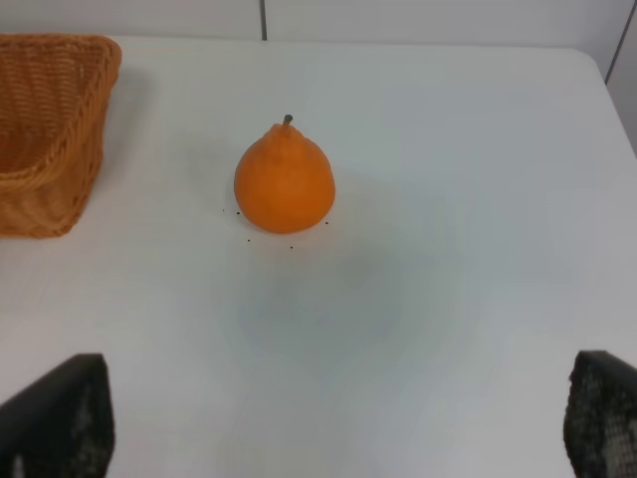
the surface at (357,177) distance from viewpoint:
54.3 cm
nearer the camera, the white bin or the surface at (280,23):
White bin not found
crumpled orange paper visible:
No
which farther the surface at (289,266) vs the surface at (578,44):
The surface at (578,44)
